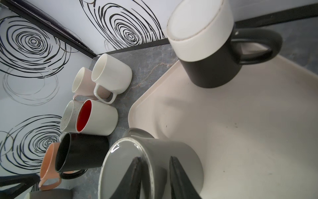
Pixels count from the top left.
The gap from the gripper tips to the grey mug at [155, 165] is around 6 mm.
